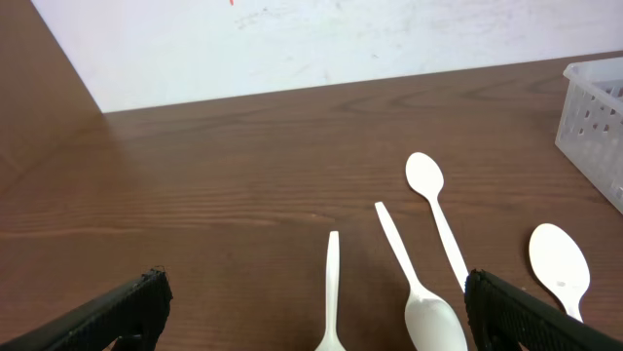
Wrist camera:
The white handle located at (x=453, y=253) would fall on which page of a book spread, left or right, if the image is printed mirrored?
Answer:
left
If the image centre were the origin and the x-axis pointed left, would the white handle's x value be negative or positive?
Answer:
negative
